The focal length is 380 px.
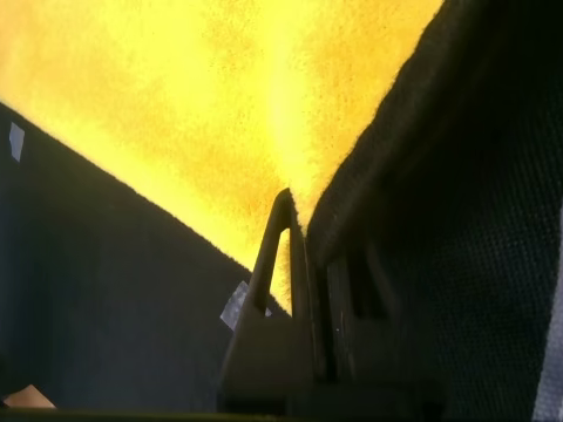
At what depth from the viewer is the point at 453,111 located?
4.32 inches

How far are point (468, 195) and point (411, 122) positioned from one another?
0.03 metres

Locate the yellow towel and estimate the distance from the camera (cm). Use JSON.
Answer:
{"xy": [201, 106], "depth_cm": 15.5}

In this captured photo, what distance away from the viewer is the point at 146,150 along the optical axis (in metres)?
0.17

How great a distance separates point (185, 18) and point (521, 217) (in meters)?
0.14

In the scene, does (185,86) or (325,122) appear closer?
(325,122)

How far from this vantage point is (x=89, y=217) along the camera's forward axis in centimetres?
21.2

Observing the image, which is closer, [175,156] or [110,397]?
[175,156]

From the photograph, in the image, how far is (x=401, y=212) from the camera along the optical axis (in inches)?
4.98

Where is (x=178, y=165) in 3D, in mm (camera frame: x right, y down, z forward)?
(-44, -19, 165)

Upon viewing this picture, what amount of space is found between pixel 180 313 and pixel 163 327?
0.057 feet

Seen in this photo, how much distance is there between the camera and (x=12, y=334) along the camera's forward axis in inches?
11.83

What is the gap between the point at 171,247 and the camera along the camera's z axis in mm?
184

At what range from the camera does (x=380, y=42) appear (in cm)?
11.4

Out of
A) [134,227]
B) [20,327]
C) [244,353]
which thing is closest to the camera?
[244,353]

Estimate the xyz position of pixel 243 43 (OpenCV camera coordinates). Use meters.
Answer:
(-0.014, -0.062, 0.141)

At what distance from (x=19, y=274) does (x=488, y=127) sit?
0.30 meters

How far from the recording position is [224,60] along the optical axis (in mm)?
146
